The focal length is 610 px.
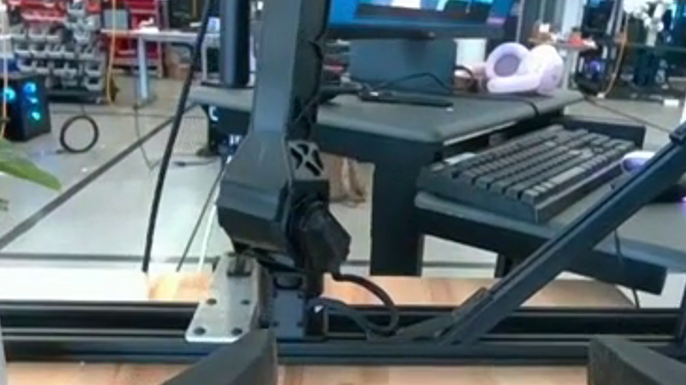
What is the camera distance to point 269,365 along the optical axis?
10.0cm

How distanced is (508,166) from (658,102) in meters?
4.096

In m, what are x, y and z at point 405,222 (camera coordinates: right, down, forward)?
(0.081, 0.040, 0.787)

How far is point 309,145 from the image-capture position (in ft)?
1.560

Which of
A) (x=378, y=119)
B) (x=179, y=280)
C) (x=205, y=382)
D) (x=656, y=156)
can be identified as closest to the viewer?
(x=205, y=382)

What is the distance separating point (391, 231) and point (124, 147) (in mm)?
3944

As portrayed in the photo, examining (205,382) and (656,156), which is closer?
(205,382)

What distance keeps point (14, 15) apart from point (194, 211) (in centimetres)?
232.5

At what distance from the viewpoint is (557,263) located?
1.563 ft

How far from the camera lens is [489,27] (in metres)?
1.111

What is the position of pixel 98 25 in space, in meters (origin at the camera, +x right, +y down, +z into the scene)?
(-1.782, -1.213, 4.693)

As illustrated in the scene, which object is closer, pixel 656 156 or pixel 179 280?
pixel 656 156

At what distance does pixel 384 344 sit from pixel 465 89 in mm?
704

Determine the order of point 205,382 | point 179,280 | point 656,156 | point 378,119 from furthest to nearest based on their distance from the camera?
point 378,119 → point 179,280 → point 656,156 → point 205,382

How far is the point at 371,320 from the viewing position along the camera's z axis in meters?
0.520

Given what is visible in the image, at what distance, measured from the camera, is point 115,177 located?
13.053 feet

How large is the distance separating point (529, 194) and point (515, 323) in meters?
0.177

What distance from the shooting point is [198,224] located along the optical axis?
309.2 centimetres

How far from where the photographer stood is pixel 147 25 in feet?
15.708

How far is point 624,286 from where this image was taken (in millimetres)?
643

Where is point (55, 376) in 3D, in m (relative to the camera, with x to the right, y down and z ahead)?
(-0.222, 0.143, 0.471)

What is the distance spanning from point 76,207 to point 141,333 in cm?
317.5

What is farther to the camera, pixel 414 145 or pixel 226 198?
pixel 414 145
